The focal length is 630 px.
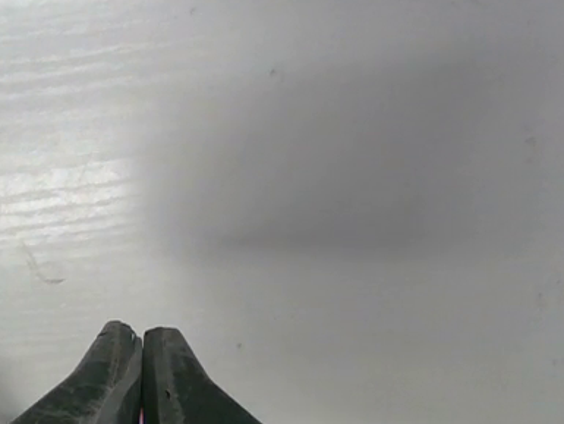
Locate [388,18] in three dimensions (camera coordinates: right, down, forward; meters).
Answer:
(0.024, -0.045, 0.160)

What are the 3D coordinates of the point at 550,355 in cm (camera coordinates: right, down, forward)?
(7.6, 4.2, 19.8)

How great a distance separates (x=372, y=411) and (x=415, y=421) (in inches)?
0.54

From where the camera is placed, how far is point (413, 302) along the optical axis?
18.8 cm

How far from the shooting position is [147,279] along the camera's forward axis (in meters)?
0.179

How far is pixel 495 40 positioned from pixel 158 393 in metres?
0.117

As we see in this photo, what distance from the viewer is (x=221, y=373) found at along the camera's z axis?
19.3 centimetres

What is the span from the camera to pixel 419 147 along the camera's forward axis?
0.564ft

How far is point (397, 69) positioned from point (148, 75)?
0.199ft

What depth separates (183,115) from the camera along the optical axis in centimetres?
16.3

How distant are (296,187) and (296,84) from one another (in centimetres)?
2.7

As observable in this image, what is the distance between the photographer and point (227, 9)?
155 millimetres

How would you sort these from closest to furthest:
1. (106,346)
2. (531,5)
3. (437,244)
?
(106,346)
(531,5)
(437,244)

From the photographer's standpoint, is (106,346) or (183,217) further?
(183,217)

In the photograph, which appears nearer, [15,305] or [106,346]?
[106,346]

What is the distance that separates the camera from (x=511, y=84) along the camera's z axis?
0.551 feet

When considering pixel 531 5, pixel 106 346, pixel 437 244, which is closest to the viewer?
pixel 106 346

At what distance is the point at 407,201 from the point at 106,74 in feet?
0.280

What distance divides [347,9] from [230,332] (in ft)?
0.306

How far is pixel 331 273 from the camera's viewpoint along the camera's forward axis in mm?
183

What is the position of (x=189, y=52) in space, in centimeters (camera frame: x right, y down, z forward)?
(-2.3, -3.9, 15.8)

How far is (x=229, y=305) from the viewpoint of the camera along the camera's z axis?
184 mm

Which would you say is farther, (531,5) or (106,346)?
(531,5)
